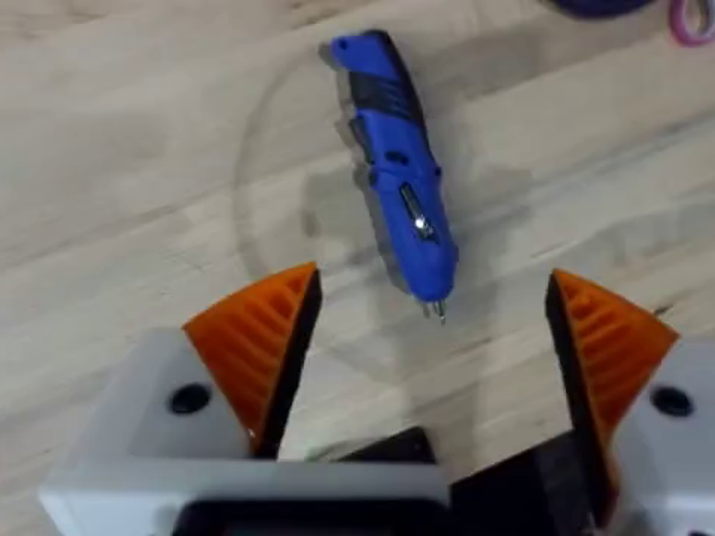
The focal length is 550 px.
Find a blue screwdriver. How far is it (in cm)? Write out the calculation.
Location: (389, 131)
Edge pixels: (358, 34), (446, 298)
Span in pixels = √((446 - 358)² + (298 - 34)²) = 278 px
Actual span ≈ 20.1 cm
Depth = focal length × actual span / span in pixels = 550 × 20.1 / 278 = 39.8 cm
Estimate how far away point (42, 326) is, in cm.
39.9
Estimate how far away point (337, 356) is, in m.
0.451
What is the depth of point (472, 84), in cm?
43.2
